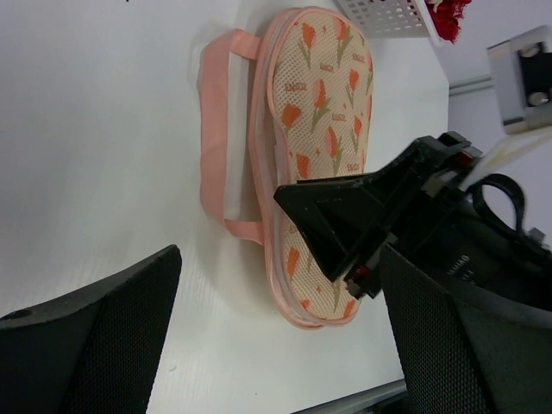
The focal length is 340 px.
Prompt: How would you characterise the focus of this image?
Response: The image is somewhat soft, although the main objects remain recognisable.

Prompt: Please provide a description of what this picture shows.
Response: A view from a gripper with dark fingers shows a pink-trimmed, tulip-patterned pouch with a strap lying on a pale surface, with black mechanical parts at the right and part of a white basket at the top.

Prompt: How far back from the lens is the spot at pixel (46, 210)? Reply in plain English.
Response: About 18.2 cm from the camera.

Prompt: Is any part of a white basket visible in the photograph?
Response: Yes, part of a white basket is visible at the top of the photograph.

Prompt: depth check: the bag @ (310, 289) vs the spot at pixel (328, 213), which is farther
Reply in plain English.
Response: The bag @ (310, 289) sits farther back.

